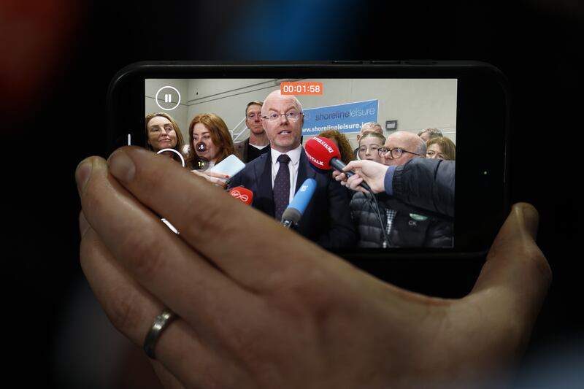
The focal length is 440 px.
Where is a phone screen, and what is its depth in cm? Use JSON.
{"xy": [327, 120], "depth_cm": 15.2}
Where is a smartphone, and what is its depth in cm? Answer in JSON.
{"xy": [347, 110], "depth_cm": 15.2}
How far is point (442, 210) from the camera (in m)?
0.156
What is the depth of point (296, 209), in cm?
15.1
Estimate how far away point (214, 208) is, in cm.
8.0
